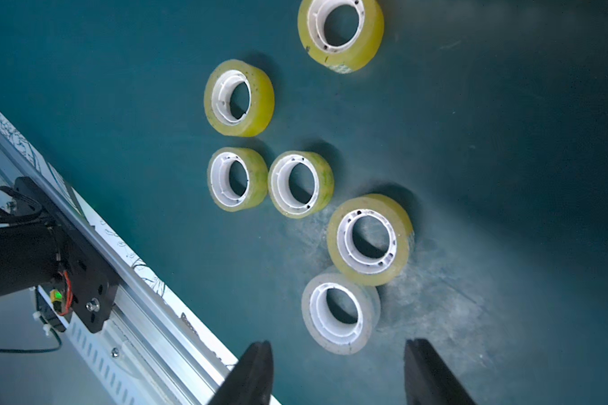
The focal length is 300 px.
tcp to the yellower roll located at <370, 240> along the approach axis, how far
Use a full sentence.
Along the tool axis, the yellower roll located at <370, 240> sits beyond the tool tip by 0.10m.
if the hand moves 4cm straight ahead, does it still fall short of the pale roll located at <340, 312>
yes
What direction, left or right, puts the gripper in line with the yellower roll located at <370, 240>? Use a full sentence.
From the hand's current position, the yellower roll located at <370, 240> is to the right.
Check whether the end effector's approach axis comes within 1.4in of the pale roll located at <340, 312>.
no
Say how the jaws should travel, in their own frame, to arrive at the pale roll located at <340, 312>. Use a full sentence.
In the end effector's own frame, reaching the pale roll located at <340, 312> takes a move of 0.01m right, 0.07m down and 0.09m forward.
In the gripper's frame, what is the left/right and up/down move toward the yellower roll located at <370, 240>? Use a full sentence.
The sideways and vertical offset from the gripper's axis to the yellower roll located at <370, 240> is 0.02m right and 0.02m down.
